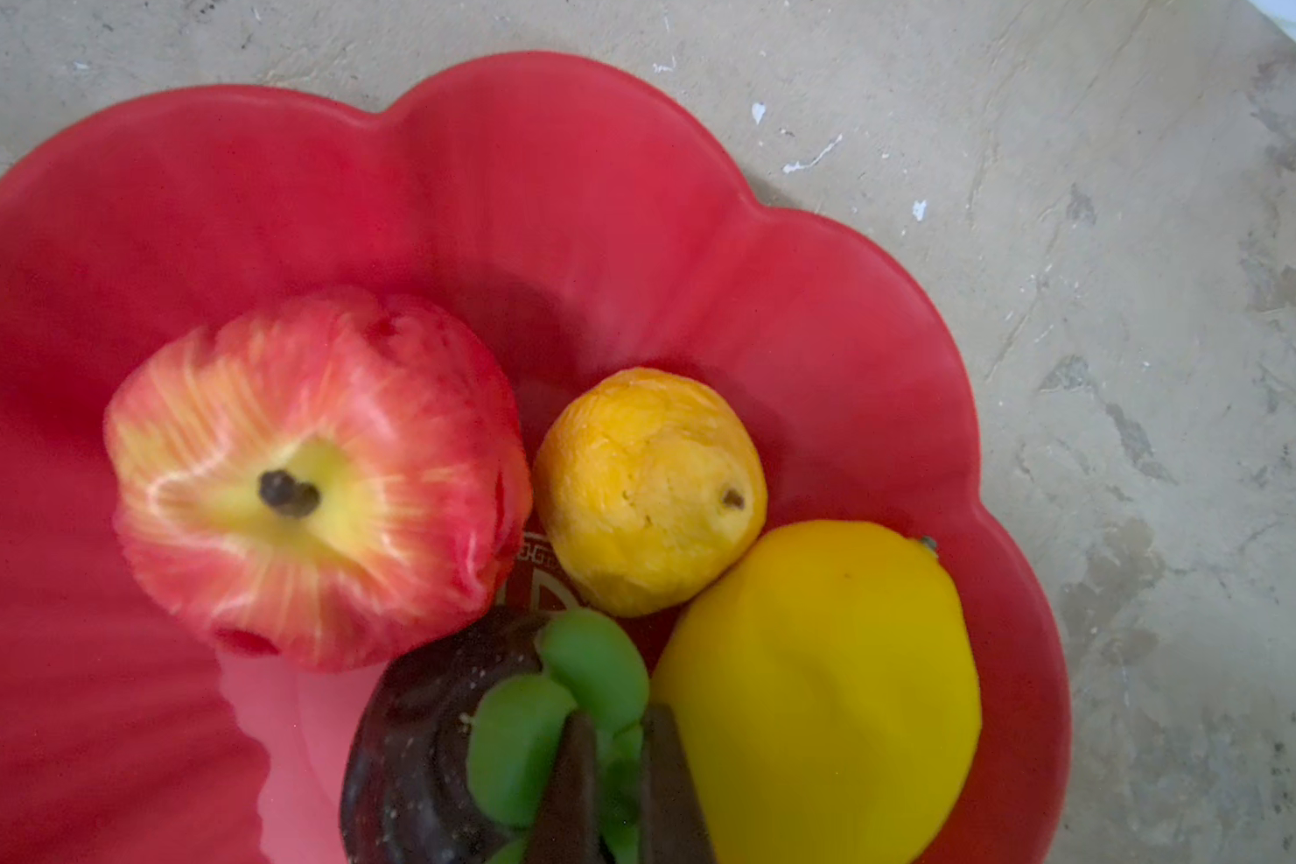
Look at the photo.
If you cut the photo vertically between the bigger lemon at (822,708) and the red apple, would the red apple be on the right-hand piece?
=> No
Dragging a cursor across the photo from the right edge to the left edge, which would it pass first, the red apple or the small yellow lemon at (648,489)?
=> The small yellow lemon
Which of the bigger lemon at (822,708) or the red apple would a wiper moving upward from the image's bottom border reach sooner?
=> The bigger lemon
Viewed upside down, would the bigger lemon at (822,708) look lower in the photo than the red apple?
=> No
